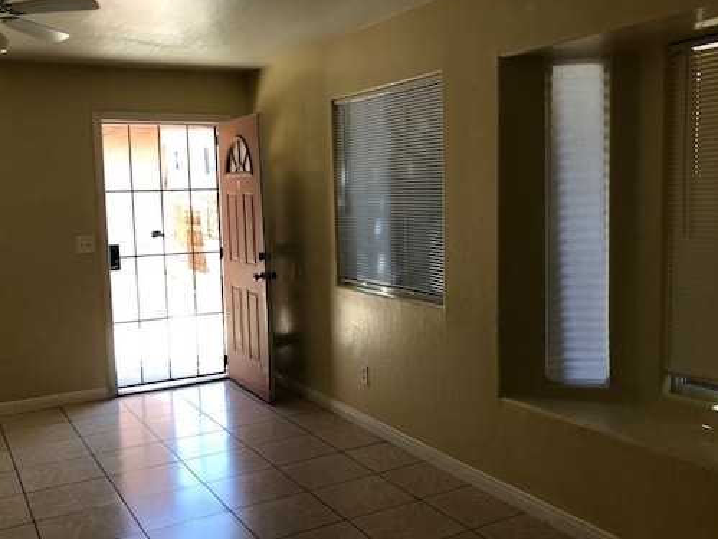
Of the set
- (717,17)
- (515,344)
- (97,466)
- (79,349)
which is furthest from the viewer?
(79,349)

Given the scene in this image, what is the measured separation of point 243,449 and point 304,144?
2013 millimetres

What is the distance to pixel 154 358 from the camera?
646cm

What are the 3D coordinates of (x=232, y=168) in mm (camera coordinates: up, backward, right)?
(728, -5343, -916)

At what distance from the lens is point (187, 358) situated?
21.4 feet

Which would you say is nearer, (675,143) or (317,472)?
(675,143)

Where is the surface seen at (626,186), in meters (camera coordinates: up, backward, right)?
(0.35, -3.04, 1.11)

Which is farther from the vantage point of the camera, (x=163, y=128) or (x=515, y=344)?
(x=163, y=128)

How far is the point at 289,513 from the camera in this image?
3.26 meters

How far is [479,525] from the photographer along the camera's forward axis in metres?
3.09

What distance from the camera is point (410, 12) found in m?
3.73

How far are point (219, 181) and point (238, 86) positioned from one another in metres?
0.75

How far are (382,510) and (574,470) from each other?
0.88m

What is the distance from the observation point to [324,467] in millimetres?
3800

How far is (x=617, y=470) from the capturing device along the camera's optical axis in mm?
2746

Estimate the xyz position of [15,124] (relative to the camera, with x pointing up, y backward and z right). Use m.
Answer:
(0.96, -4.90, -2.27)

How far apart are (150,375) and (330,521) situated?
330 cm

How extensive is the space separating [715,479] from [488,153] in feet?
5.24

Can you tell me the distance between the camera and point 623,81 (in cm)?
302

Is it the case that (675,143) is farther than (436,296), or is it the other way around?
(436,296)

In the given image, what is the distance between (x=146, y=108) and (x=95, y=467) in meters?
2.63

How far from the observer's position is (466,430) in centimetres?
353

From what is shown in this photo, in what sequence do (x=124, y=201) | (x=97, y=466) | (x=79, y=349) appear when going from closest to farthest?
(x=97, y=466)
(x=79, y=349)
(x=124, y=201)
